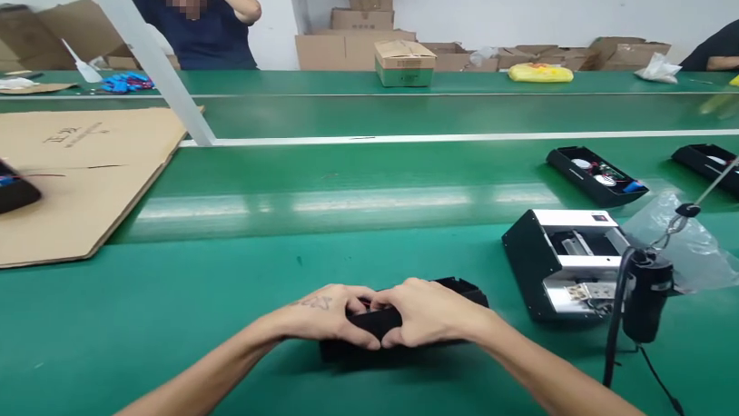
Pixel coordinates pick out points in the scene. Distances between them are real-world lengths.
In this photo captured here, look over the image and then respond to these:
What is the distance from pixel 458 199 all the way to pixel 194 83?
63.52 inches

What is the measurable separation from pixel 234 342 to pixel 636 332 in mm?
491

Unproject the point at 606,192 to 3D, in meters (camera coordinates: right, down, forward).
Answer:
(0.563, -0.048, 0.641)

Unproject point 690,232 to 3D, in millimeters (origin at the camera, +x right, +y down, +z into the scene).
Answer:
(445, 45, 378)

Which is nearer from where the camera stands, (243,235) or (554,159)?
(243,235)

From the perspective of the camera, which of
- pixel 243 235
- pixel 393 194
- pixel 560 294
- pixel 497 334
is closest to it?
pixel 497 334

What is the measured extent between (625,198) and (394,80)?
0.982 metres

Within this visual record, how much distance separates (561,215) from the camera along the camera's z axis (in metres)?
0.441

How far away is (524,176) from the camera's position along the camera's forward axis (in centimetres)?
71.2

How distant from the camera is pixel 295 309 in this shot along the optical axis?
0.361 m

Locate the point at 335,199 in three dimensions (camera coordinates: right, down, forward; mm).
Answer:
(-78, -29, 673)

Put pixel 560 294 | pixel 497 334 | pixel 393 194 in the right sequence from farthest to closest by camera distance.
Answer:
pixel 393 194 → pixel 560 294 → pixel 497 334

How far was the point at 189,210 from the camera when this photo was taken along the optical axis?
0.662 metres

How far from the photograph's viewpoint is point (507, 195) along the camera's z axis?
0.673 metres

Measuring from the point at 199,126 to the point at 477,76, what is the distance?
1274mm

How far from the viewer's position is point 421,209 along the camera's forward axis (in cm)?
64.3

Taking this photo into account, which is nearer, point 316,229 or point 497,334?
point 497,334

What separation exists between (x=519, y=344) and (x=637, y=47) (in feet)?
13.728

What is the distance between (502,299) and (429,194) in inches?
12.15

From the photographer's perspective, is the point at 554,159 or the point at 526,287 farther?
the point at 554,159

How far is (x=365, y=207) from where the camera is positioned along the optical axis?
64.9cm

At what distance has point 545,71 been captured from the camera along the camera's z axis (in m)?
1.168

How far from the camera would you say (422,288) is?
363 mm
